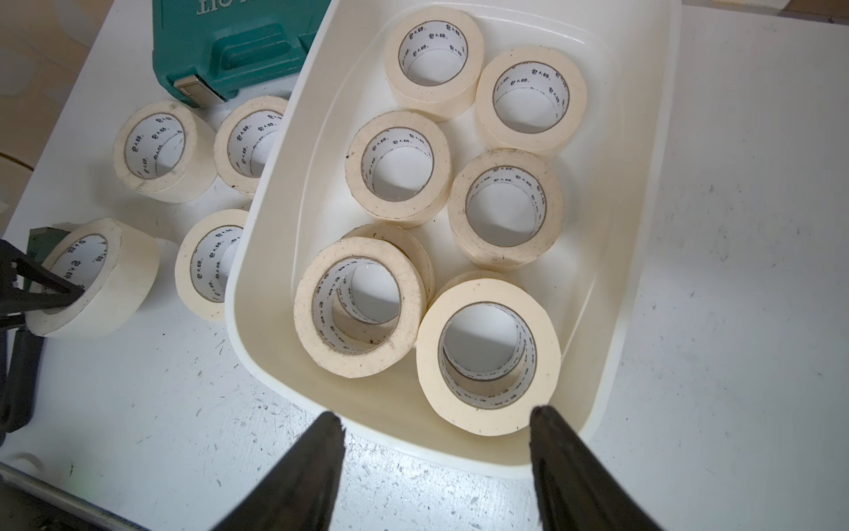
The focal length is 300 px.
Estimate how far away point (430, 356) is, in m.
0.250
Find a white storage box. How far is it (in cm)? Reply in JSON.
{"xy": [617, 37], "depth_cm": 33.2}
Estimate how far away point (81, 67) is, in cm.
46.4
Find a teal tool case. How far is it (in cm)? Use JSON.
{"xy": [225, 45], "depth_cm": 36.7}
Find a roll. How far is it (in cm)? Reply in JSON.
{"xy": [163, 144], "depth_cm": 39.1}
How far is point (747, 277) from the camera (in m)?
0.307
